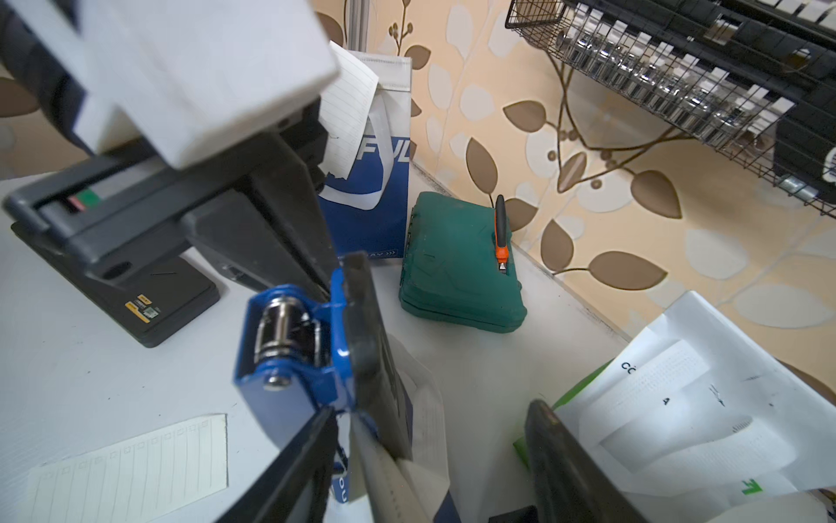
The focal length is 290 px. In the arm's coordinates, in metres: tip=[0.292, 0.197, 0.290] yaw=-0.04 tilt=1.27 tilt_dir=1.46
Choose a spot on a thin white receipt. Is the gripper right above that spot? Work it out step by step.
Thin white receipt: at (135, 480)
Spot straight below the gripper: (414, 441)
Gap right in the picture ~ -0.212 m
Gap up in the picture ~ 0.025 m, ignoring height (the point only appears below the landing spot because of the viewpoint)
Picture right, in the arm's axes = (cos(yaw), sin(yaw)) = (cos(-0.04), sin(-0.04)) = (0.999, -0.040)
Picture up, in the arm's axes = (-sin(yaw), cos(yaw)) = (0.040, 0.999)
Move = gap right * picture right + gap up * picture up = -0.212 * (0.999, -0.040) + 0.025 * (0.040, 0.999) = (-0.211, 0.033) m
Target = tip + move = (0.292, 0.197) + (-0.211, 0.033) = (0.081, 0.230) m
Length of the move = sqrt((-0.211)**2 + 0.033**2) = 0.214 m
Lined up (within 0.02 m)? 0.214 >= 0.02, so no
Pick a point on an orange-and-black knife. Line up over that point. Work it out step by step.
Orange-and-black knife: at (500, 225)
Spot straight below the gripper: (414, 441)
Gap right in the picture ~ 0.173 m
Gap up in the picture ~ 0.363 m
Picture right, in the arm's axes = (cos(yaw), sin(yaw)) = (cos(-0.04), sin(-0.04)) = (0.999, -0.040)
Picture up, in the arm's axes = (-sin(yaw), cos(yaw)) = (0.040, 0.999)
Move = gap right * picture right + gap up * picture up = 0.173 * (0.999, -0.040) + 0.363 * (0.040, 0.999) = (0.187, 0.356) m
Target = tip + move = (0.292, 0.197) + (0.187, 0.356) = (0.479, 0.553) m
Length of the move = sqrt(0.187**2 + 0.356**2) = 0.402 m
Already lined up (within 0.02 m)? 0.402 >= 0.02, so no
